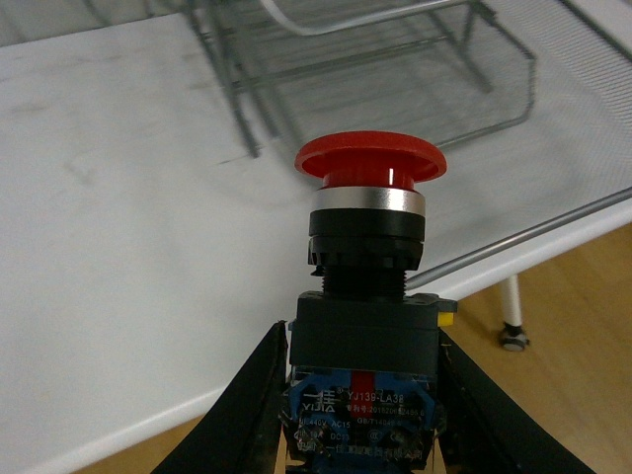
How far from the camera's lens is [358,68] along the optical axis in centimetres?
45.5

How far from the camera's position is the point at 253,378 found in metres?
0.077

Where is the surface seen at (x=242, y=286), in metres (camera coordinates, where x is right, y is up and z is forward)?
(-0.058, -0.035, 0.311)

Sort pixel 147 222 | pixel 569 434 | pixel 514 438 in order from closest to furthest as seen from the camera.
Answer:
pixel 514 438
pixel 147 222
pixel 569 434

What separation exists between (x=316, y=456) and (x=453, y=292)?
0.263 meters

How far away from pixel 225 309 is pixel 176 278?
0.048 meters

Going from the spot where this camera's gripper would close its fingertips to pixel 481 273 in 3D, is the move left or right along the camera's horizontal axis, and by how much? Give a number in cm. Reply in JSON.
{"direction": "right", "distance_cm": 12.9}

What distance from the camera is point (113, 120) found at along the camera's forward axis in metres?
0.395

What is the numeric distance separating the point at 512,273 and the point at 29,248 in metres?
0.405

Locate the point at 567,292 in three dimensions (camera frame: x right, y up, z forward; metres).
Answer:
(0.714, -0.141, 1.109)

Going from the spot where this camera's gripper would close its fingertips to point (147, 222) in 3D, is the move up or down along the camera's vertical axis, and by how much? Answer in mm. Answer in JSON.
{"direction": "up", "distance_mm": 39}

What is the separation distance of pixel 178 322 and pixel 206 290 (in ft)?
0.103

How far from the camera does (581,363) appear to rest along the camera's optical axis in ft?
3.297

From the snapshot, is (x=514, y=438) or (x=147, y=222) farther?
(x=147, y=222)

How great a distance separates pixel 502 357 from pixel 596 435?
0.258 m

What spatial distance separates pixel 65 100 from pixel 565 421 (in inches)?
45.74

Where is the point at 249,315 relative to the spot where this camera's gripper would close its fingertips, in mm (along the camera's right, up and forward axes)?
(-59, -34, 198)

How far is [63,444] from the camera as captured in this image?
25.1 centimetres

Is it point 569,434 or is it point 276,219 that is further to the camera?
point 569,434

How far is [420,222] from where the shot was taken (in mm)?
87

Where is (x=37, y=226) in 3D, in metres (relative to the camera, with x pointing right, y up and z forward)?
(-0.236, 0.014, 0.330)

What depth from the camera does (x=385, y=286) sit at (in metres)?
0.085

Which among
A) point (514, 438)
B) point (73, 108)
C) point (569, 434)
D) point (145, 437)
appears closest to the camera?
point (514, 438)

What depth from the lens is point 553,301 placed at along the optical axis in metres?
1.092

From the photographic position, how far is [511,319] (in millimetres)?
970

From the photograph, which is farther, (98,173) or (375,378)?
(98,173)

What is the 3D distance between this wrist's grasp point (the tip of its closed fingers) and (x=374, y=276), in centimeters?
2.3
